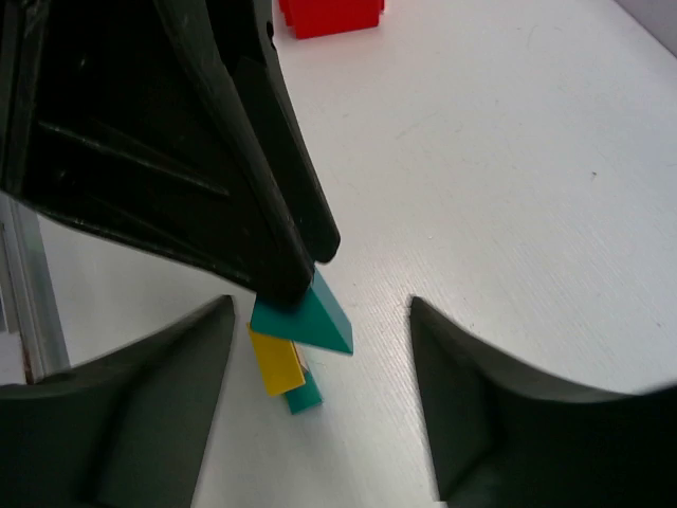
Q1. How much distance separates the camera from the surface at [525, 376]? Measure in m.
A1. It's roughly 0.080 meters from the lens.

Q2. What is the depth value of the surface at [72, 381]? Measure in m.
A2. 0.072 meters, roughly.

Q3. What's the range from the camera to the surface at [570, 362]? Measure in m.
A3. Roughly 0.347 meters.

